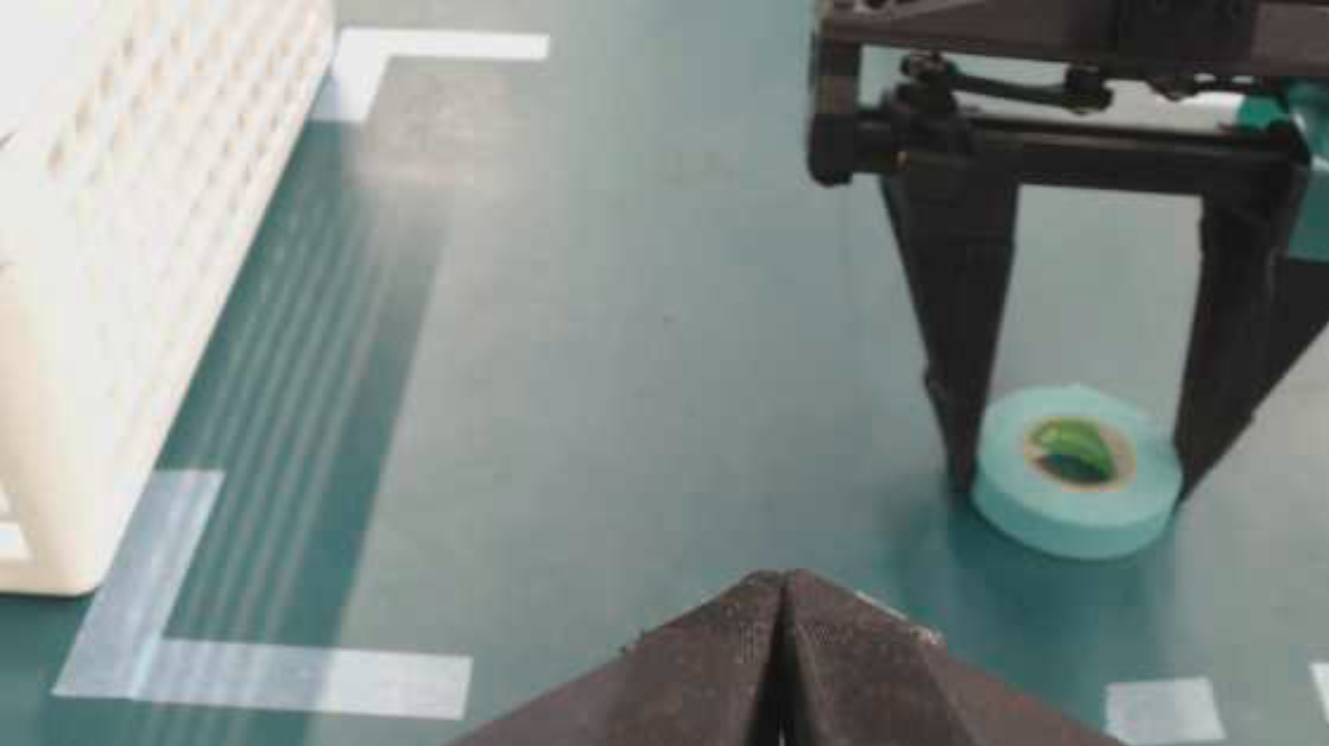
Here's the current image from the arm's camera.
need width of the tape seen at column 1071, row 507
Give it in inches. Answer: Roughly 2.0 in.
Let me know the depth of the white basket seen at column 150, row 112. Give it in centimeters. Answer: Roughly 33.4 cm.
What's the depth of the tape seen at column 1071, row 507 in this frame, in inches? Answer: Roughly 14.4 in.
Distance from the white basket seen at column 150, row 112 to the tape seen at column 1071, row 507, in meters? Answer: Roughly 0.231 m.
